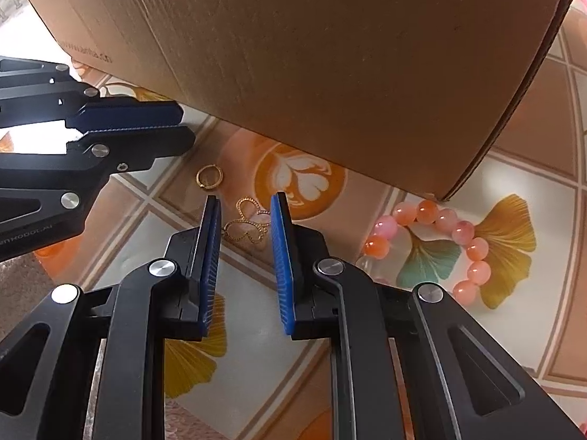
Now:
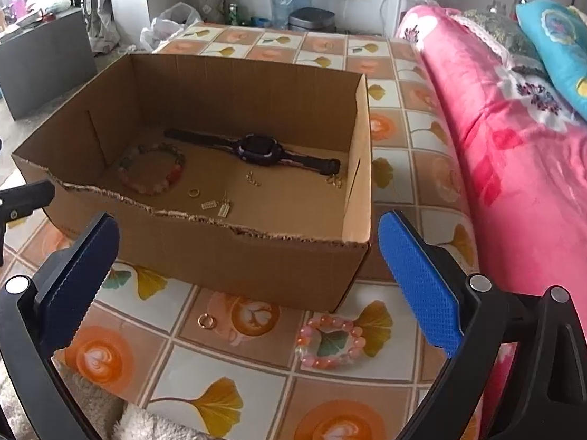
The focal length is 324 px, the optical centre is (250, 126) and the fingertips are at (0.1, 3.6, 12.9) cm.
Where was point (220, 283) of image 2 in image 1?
[243, 102]
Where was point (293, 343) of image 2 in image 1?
[358, 248]
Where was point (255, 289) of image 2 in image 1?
[304, 119]
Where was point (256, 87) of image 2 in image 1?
out of view
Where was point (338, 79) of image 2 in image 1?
out of view
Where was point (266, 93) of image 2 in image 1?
out of view
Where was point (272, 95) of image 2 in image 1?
out of view
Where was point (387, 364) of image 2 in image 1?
[513, 329]
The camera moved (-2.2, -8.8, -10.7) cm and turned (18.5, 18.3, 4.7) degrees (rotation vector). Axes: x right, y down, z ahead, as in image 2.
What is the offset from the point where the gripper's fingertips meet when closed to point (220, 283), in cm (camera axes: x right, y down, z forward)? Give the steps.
Match in image 1: (243, 102)
Lens distortion: large, but it mostly cancels out here
Without the rotation = (243, 102) rotated by (-18.5, -18.3, -4.7) degrees = (135, 216)
Parallax in x = 135 - 220 = -85 px
Pixels from centre = 135 - 250 = -115 px
Depth = (focal length * move right - pixels from centre * move ahead) / parallax = (324 * (-2.2) - (-115) * (-10.7)) / (-85) = (-712.8 - 1230.5) / (-85) = -1943.3 / (-85) = 22.9 cm
Right of the camera ≈ -2.4 cm
Down from the camera ≈ 12.1 cm
Offset = (right, down, depth) - fingertips = (-2.4, 12.1, 22.9) - (0.1, 3.6, 12.9) = (-2.5, 8.5, 10.0) cm
Would the fingertips close on that exact spot? no
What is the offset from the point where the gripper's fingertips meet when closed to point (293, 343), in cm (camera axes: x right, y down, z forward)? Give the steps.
Match in image 1: (358, 248)
Lens distortion: too large to triangulate
Depth ≈ 21.0 cm
Right of the camera ≈ 3.3 cm
Down from the camera ≈ 16.9 cm
Offset = (right, down, depth) - fingertips = (3.3, 16.9, 21.0) - (0.1, 3.6, 12.9) = (3.2, 13.3, 8.1) cm
Would the fingertips close on that exact spot? no
